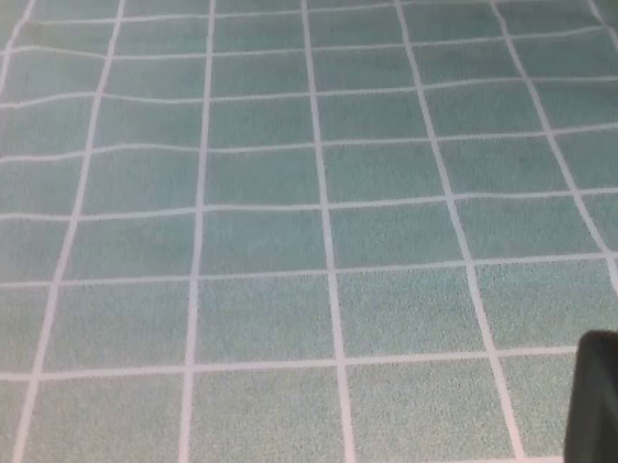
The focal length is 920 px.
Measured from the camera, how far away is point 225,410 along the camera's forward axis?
0.26 m

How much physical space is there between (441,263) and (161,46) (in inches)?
7.13

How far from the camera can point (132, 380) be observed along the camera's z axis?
0.891ft

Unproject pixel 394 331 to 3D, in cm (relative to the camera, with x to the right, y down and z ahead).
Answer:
(2.6, 3.1, 28.3)

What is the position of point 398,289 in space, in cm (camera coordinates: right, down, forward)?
(2.9, 1.8, 29.6)

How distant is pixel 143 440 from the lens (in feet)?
0.84

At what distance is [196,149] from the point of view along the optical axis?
1.161 feet

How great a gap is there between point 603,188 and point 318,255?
106mm

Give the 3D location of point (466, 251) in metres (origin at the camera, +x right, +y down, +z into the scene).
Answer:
(0.053, 0.007, 0.308)

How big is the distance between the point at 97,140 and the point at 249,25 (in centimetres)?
10.3

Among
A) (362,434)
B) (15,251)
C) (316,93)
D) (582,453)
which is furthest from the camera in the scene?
(316,93)

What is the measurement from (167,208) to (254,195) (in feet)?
0.10

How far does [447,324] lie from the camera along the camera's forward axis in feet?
0.93

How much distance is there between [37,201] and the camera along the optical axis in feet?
1.10

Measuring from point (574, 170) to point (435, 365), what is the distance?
0.11 m

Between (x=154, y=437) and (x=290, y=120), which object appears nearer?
(x=154, y=437)

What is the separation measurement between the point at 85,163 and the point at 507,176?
0.16 meters

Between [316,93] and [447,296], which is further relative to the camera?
[316,93]

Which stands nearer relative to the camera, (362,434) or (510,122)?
(362,434)

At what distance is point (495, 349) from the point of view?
27.6 cm

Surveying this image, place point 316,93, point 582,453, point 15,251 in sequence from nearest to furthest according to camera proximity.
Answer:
1. point 582,453
2. point 15,251
3. point 316,93

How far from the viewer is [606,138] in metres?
0.35

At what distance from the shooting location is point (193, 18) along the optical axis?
1.412ft
